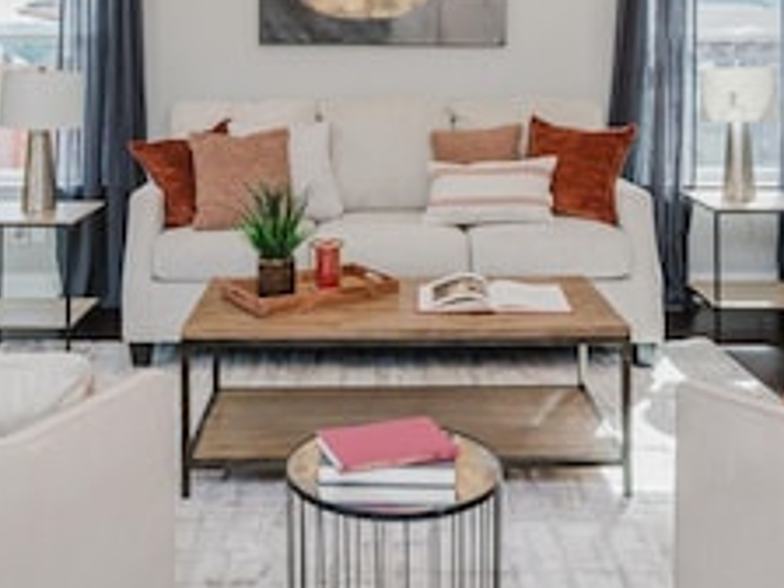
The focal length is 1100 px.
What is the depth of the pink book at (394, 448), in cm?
190.8
